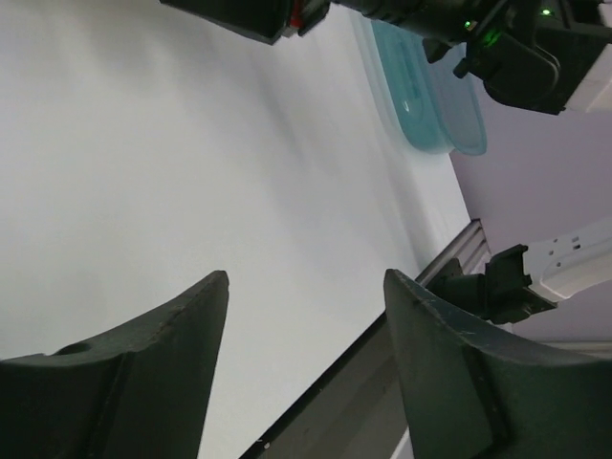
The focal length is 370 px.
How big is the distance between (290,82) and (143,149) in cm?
20.1

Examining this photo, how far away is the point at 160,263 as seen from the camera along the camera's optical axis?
0.251 m

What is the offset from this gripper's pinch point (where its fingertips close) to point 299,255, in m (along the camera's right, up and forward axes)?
(-0.006, -0.009, 0.209)

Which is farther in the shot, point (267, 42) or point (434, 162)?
point (434, 162)

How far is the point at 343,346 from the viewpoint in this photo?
14.94 inches

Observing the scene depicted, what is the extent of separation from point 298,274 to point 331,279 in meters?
0.051

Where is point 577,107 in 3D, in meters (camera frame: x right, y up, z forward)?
(0.186, 0.082, 0.257)

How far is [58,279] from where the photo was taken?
205 millimetres

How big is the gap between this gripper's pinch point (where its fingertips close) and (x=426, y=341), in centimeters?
6.3

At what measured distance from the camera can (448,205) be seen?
0.699 meters

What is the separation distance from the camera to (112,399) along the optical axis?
0.062 m

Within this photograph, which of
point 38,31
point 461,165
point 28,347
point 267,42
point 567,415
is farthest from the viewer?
point 461,165

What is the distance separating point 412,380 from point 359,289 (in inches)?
12.47

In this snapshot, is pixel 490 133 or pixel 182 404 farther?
pixel 490 133

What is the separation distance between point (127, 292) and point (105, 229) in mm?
41

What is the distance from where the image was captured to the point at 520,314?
0.464m

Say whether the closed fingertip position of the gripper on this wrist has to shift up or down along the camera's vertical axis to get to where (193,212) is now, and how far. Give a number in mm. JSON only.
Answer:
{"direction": "up", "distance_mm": 28}

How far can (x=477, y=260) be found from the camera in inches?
29.21

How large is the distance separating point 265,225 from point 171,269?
0.322ft

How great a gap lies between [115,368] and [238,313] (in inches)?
9.15

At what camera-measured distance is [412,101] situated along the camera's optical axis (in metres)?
0.627

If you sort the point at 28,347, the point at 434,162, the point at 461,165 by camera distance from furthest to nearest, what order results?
the point at 461,165 > the point at 434,162 > the point at 28,347

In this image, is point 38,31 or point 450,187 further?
point 450,187

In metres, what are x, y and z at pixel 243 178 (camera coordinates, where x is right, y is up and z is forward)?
(-0.056, 0.042, 0.324)

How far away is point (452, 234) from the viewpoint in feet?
2.245

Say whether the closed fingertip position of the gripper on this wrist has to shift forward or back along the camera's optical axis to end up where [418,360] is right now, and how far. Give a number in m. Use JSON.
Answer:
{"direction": "back", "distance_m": 0.045}

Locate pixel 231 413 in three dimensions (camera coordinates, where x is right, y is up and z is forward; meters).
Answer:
(-0.055, -0.135, 0.268)
